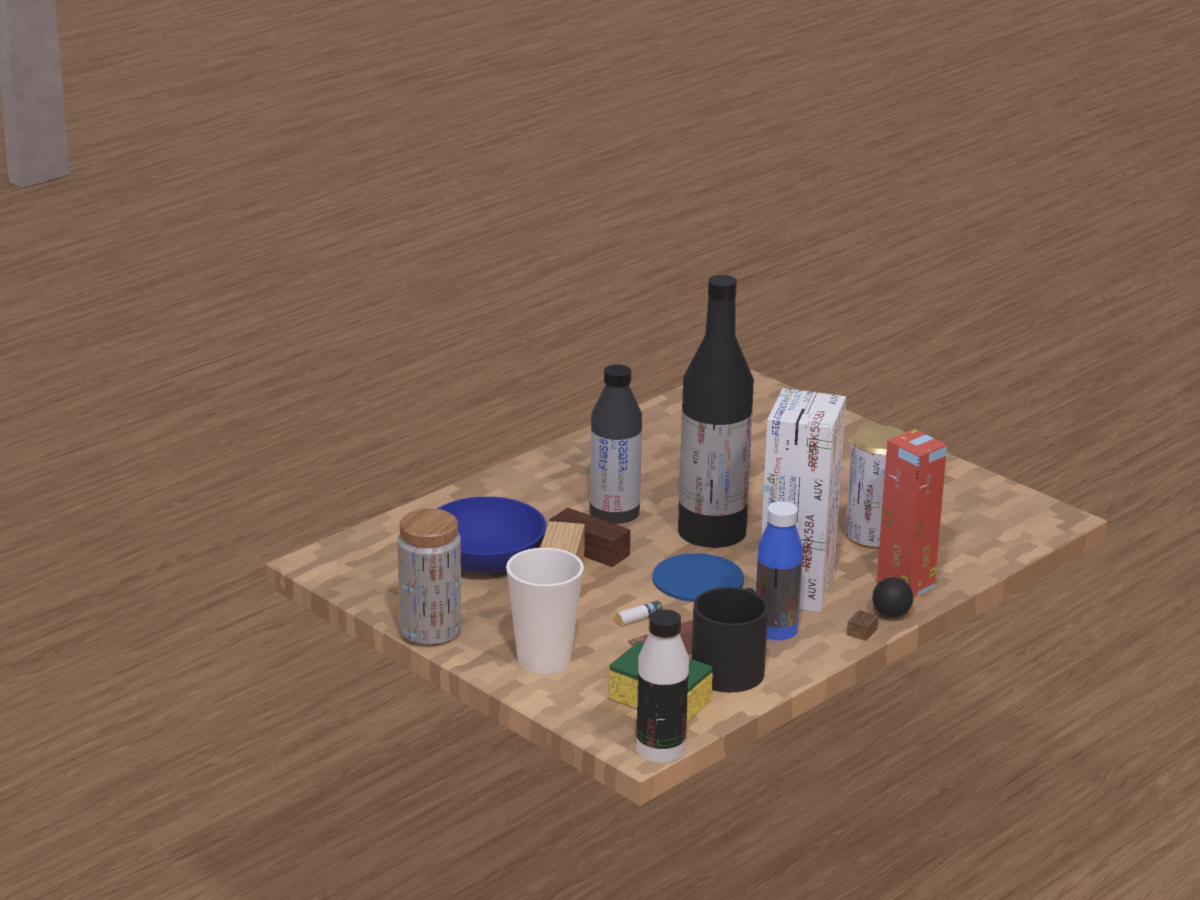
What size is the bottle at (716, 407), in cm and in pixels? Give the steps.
Real size ≈ 30.8 cm
Opposite edges: (710, 547), (723, 275)
Size in pixels = sqrt((723 - 710)^2 + (547 - 275)^2) = 272 px
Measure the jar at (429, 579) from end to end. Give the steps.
Real size ≈ 14.0 cm
Opposite edges: (429, 508), (429, 645)
Size in pixels = 645 - 508 = 137 px
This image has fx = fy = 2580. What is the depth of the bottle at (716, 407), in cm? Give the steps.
Depth = focal length * real size / size in pixels = 2580 * 30.8 / 272 = 292.1 cm
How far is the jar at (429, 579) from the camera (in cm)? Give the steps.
Depth = focal length * real size / size in pixels = 2580 * 14.0 / 137 = 263.6 cm
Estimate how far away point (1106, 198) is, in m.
5.80
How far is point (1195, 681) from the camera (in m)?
3.99
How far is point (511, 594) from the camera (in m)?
2.55
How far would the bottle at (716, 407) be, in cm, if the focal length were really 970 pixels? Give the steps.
Depth = focal length * real size / size in pixels = 970 * 30.8 / 272 = 109.8 cm
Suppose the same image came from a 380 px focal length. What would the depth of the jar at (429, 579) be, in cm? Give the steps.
Depth = focal length * real size / size in pixels = 380 * 14.0 / 137 = 38.8 cm
